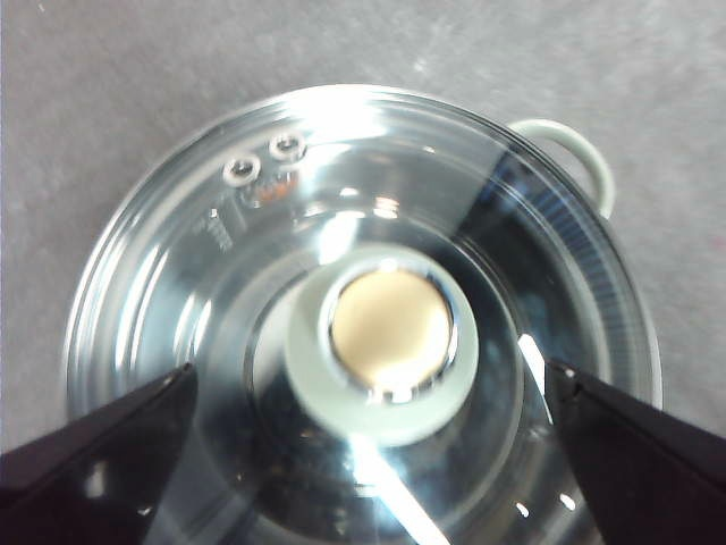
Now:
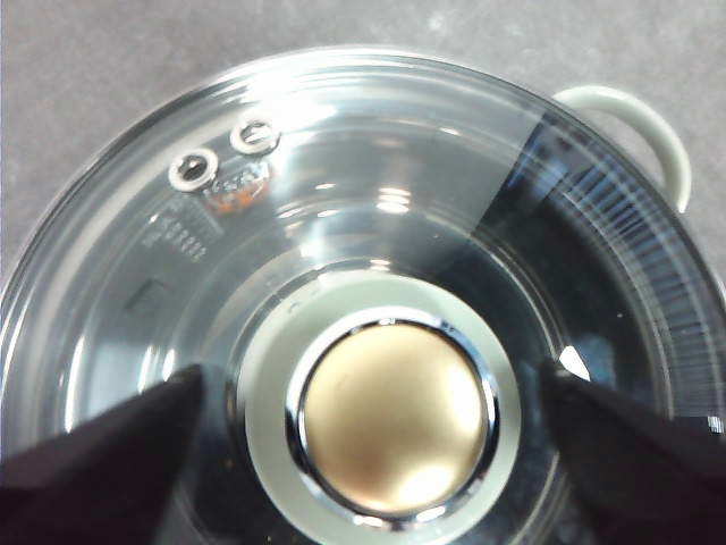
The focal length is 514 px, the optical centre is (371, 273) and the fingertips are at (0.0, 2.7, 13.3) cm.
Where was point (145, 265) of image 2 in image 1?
[192, 247]
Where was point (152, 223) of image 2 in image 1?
[206, 213]
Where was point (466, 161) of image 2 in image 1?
[446, 176]
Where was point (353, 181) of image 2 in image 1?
[355, 189]
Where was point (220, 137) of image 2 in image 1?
[262, 147]
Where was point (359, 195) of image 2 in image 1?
[359, 202]
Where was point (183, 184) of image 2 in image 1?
[234, 180]
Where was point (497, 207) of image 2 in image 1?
[471, 217]
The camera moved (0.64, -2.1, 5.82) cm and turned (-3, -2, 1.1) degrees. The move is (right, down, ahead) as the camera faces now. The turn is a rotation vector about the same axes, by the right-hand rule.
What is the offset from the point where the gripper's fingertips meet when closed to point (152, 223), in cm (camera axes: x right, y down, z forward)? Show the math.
In image 1: (206, 213)
Lens distortion: small
With the camera's turn undone = (206, 213) rotated by (3, 2, -1.1) degrees = (223, 189)
Shift in x = 223 - 152 = 71 px
Pixels from centre = 223 - 371 = -148 px
Depth = (focal length * move right - pixels from centre * move ahead) / shift = (514 * 0.64 - (-148) * 5.82) / 71 = (328.96 - (-861.36)) / 71 = 1190.32 / 71 = 16.8 cm
Right of the camera = (x - centre x) * depth / focal length = (152 - 371) * 16.8 / 514 = -7.2 cm
Down from the camera = (y - centre y) * depth / focal length = (223 - 273) * 16.8 / 514 = -1.6 cm
From the fingertips = (right, down, depth) - fingertips = (-7.2, -1.6, 16.8) - (0.0, 2.7, 13.3) = (-7.2, -4.3, 3.5) cm
Between the fingers? no
